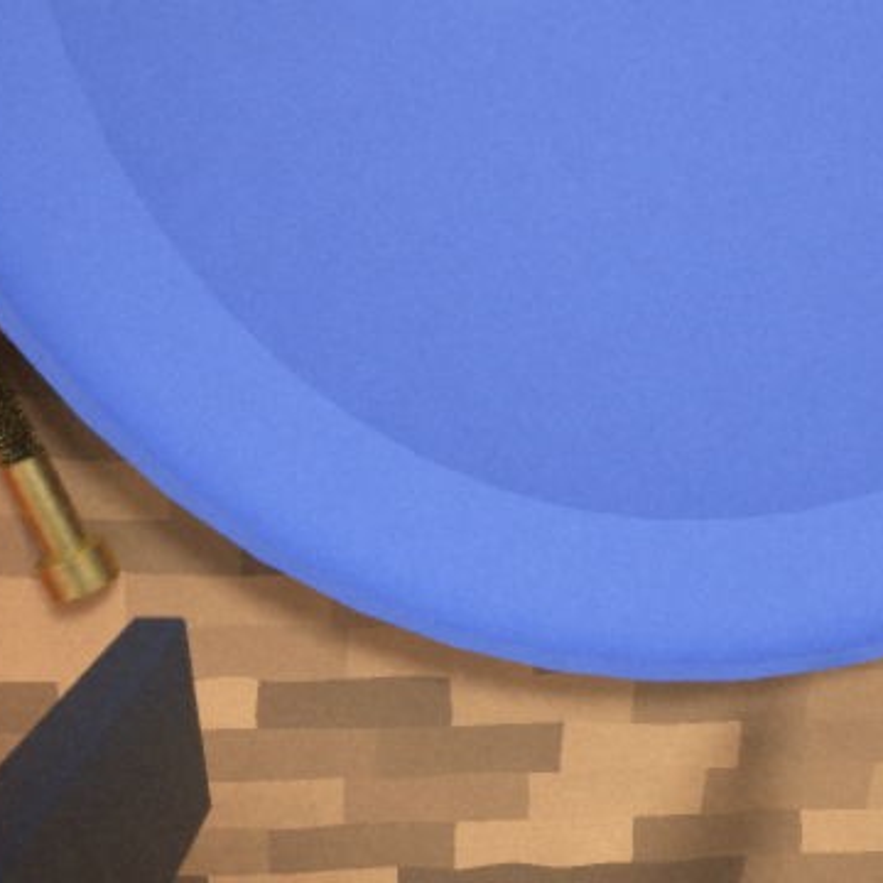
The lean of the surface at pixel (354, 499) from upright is 61°.
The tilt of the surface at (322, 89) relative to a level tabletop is 0°.
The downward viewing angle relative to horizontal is 73°.
